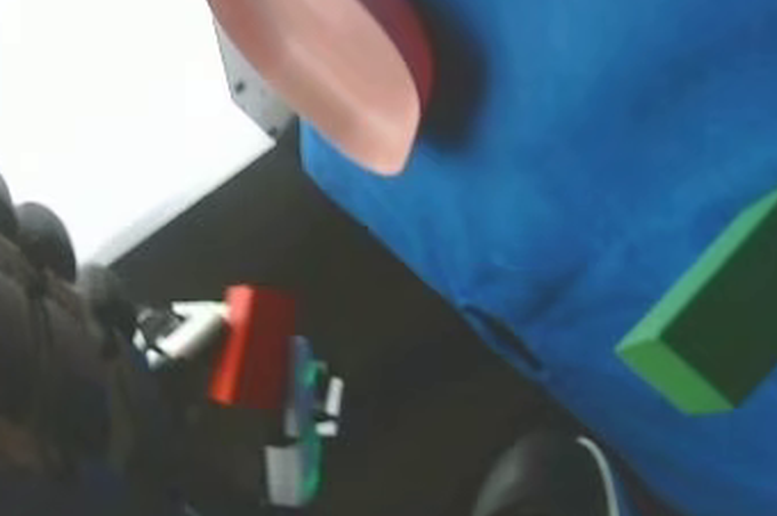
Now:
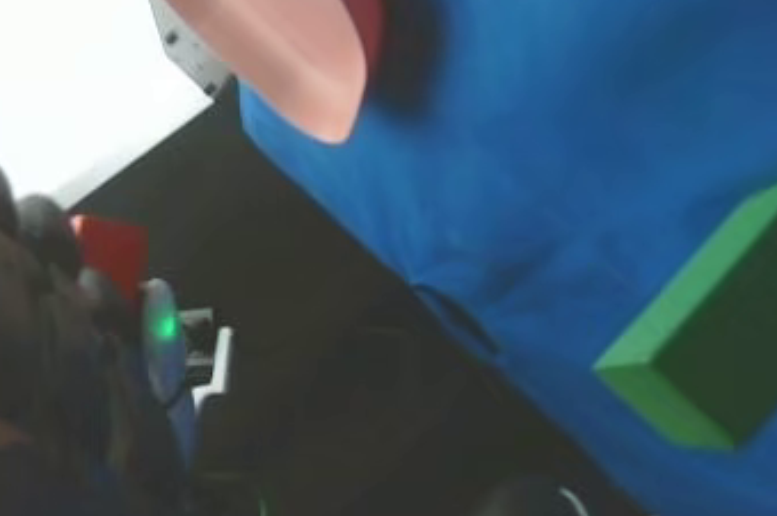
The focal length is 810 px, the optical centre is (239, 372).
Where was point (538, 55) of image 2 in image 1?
[566, 95]
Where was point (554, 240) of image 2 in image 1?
[587, 256]
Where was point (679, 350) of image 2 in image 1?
[682, 325]
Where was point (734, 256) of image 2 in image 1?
[727, 251]
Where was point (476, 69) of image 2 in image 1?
[514, 108]
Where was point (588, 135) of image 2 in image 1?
[611, 161]
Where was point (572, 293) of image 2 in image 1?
[606, 304]
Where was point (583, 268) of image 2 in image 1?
[614, 279]
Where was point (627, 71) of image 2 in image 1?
[639, 106]
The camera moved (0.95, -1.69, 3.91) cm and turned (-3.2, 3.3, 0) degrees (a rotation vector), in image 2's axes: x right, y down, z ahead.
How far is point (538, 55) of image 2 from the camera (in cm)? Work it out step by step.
Match in image 1: (566, 95)
Lens distortion: too large to triangulate
Depth ≈ 19.7 cm
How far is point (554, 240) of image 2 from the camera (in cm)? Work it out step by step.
Match in image 1: (587, 256)
Lens distortion: too large to triangulate
Depth ≈ 26.6 cm
